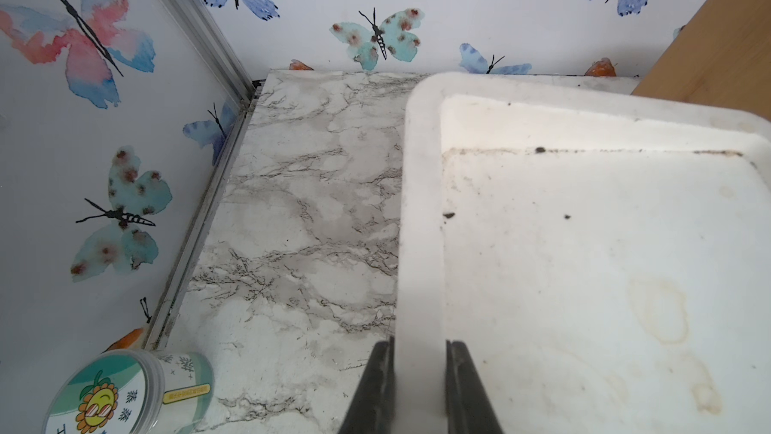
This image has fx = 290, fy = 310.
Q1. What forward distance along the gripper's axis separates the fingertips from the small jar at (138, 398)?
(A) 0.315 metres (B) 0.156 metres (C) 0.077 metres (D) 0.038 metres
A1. (C)

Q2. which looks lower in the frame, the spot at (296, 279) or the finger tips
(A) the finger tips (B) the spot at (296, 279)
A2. (A)

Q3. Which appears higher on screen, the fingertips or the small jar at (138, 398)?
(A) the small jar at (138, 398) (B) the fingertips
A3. (B)

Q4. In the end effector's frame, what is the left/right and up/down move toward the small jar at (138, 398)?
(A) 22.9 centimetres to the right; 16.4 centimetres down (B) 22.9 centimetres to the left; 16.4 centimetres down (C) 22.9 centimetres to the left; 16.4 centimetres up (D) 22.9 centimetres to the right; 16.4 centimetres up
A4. (B)

